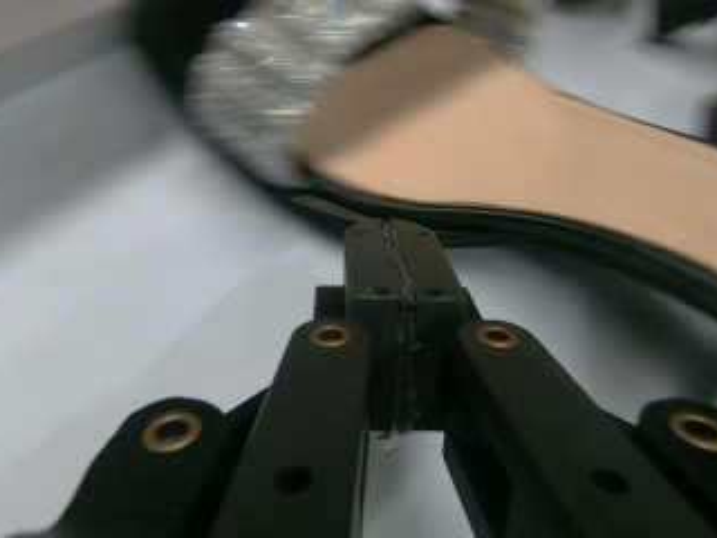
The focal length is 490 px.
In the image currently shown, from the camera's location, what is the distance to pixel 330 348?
0.067 metres

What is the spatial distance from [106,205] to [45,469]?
6.0cm

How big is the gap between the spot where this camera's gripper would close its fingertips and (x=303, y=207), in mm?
34

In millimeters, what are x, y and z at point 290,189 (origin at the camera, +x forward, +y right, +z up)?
(128, -18, 21)

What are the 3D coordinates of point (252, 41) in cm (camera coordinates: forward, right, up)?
(12.1, -2.7, 5.7)

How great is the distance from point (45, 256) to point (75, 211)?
0.013 m

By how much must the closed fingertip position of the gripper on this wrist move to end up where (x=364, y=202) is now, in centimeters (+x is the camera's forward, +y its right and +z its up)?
(0.1, -0.8, 1.7)

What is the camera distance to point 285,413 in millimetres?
56

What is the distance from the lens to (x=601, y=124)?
125mm

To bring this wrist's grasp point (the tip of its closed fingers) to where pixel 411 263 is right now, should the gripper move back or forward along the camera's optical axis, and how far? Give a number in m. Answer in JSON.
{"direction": "back", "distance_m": 0.024}

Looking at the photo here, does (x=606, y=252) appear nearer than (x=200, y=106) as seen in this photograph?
Yes

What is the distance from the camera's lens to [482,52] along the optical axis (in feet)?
0.486

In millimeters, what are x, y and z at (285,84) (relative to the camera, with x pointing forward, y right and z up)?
(125, -19, 48)

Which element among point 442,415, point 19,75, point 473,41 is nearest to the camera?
point 442,415

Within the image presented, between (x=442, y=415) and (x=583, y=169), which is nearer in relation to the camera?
(x=442, y=415)

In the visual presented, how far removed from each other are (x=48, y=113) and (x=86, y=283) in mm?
53

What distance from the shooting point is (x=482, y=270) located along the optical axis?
13.2 centimetres

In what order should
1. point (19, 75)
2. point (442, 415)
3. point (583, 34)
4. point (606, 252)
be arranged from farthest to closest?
point (583, 34) → point (19, 75) → point (606, 252) → point (442, 415)

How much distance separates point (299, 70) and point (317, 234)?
0.140 ft

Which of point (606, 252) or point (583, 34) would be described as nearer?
point (606, 252)

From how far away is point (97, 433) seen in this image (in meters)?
0.095

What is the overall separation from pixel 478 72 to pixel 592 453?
0.121 m

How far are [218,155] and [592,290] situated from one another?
11.0 cm

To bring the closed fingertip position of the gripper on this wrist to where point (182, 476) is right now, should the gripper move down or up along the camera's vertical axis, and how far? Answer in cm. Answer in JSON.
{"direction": "down", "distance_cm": 1.9}

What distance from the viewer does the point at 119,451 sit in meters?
0.052

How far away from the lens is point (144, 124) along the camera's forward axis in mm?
132

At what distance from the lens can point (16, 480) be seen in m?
0.088
